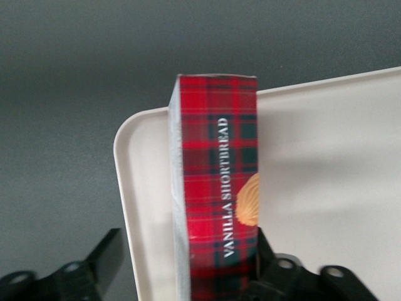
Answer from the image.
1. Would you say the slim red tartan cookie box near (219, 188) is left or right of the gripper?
right
